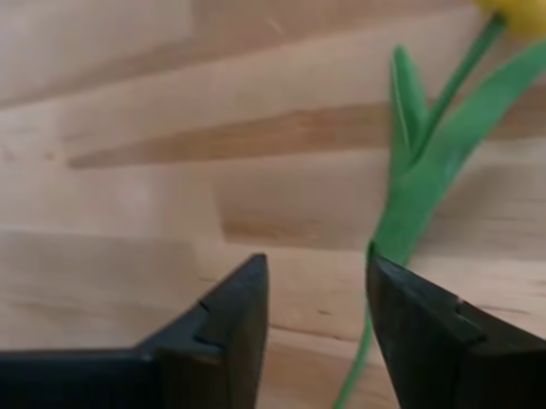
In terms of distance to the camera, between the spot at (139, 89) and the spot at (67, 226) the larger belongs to the spot at (67, 226).
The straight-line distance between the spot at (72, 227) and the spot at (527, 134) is 27cm.
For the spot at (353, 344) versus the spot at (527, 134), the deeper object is the spot at (353, 344).
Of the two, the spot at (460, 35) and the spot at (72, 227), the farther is the spot at (72, 227).
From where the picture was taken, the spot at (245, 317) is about 7cm away.
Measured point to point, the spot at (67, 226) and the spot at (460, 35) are 26cm apart.
